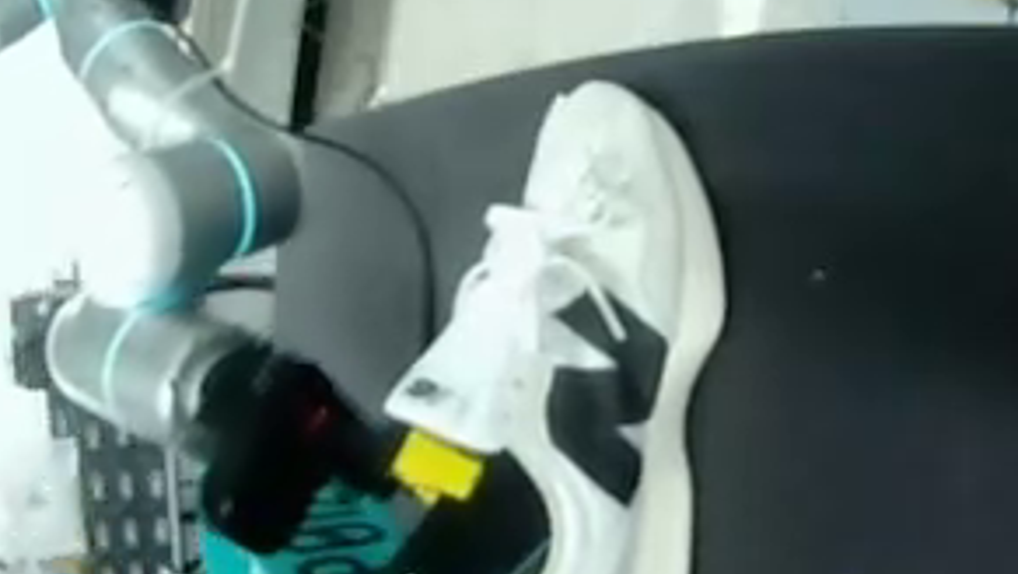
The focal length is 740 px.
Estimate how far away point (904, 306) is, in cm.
28.3
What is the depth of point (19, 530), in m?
2.621
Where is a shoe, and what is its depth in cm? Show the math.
Pixel: (568, 358)
Edge pixels: (436, 344), (693, 377)
Apparent span = √((693 - 436)² + (377 - 344)²) = 259 px
Real span ≈ 12.6 cm
Depth = focal length × real span / apparent span = 740 × 12.6 / 259 = 36.0 cm
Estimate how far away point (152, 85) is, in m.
0.506
